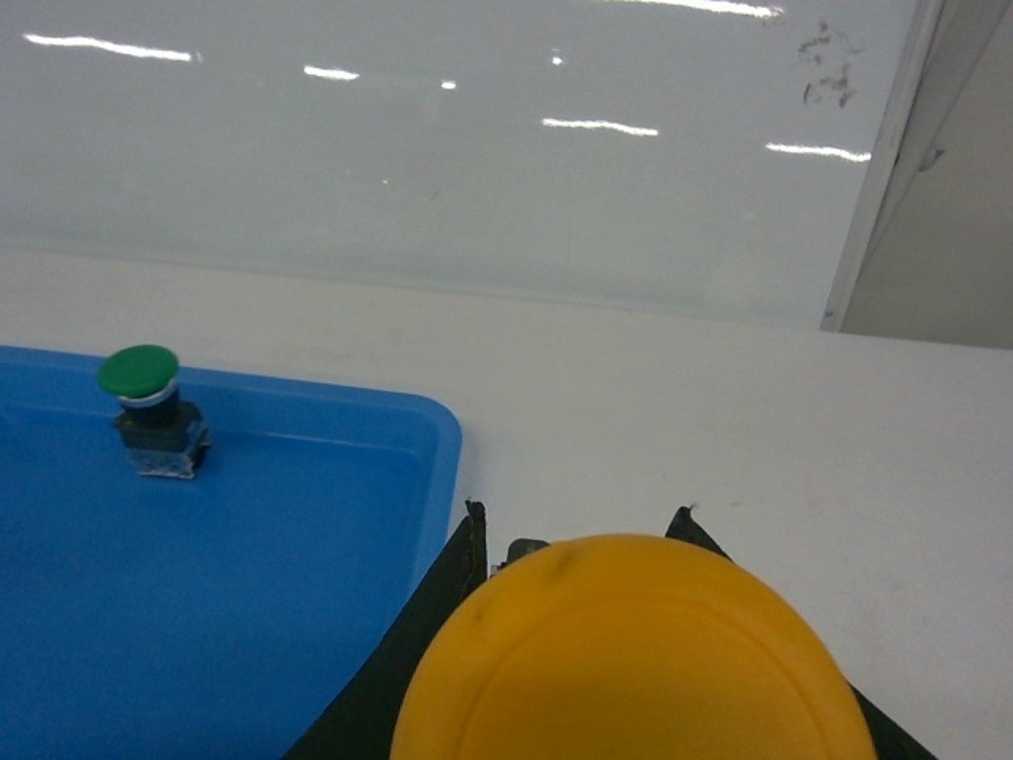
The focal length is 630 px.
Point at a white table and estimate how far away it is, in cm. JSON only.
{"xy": [663, 428], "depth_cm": 44.6}
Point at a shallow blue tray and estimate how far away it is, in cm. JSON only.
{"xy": [238, 586], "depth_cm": 31.9}
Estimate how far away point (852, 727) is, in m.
0.061
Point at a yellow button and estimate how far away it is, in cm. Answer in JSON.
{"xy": [635, 657], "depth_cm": 6.4}
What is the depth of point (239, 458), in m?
0.376
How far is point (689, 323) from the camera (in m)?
0.544
